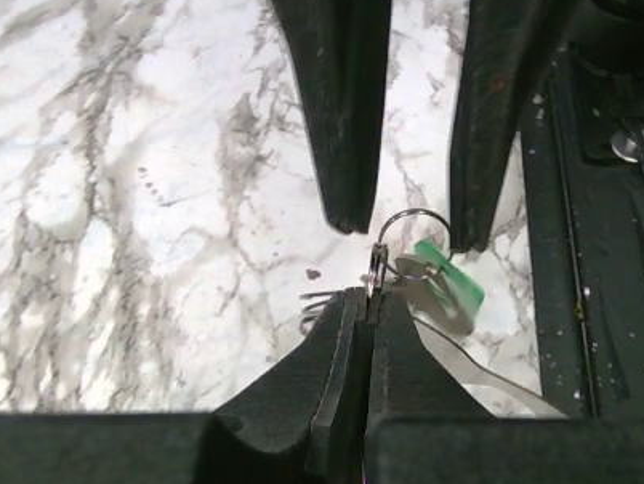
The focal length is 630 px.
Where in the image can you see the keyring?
(434, 215)

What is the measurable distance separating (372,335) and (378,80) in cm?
6.1

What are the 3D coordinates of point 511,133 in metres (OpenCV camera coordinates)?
(0.036, -0.021, 0.117)

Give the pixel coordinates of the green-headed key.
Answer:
(446,287)

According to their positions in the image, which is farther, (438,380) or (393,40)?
(393,40)

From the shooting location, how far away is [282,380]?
0.303ft

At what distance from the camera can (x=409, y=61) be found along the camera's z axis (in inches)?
19.26

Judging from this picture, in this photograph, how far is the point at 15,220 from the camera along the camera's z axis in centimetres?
46.9

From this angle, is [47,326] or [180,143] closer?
[47,326]

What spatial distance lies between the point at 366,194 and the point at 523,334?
0.262 meters

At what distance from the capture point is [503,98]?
110 millimetres

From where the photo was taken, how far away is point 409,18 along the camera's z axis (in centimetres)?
51.2

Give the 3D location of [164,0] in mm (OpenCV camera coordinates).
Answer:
(-137, -212, 566)

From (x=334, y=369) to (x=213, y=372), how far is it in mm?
305

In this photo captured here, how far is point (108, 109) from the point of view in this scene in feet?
1.674

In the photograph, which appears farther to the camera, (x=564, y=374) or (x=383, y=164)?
(x=383, y=164)

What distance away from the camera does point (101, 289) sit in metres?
0.430

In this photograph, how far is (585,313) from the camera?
1.209 feet

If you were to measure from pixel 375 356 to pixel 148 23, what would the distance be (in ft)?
1.713
